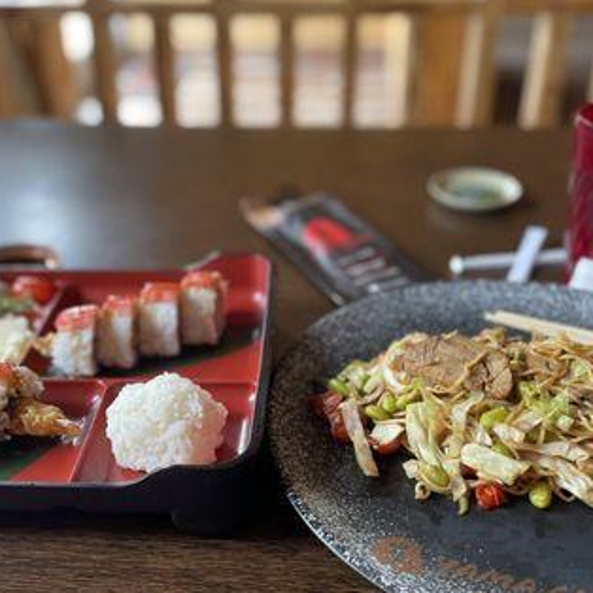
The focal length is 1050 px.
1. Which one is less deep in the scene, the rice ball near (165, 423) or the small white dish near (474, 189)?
The rice ball
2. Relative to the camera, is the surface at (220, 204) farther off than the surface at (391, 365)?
Yes
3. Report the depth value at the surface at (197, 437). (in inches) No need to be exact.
21 inches
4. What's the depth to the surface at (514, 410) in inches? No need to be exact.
23 inches
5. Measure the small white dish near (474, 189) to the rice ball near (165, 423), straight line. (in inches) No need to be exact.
18 inches
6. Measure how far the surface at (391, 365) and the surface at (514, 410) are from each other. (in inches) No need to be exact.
3 inches
